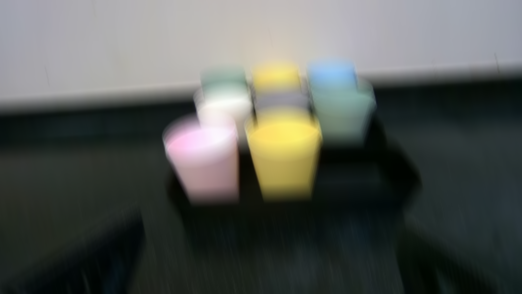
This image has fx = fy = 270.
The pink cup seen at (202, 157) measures 6.7 cm across.
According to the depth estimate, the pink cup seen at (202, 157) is 24.2 cm from the camera.
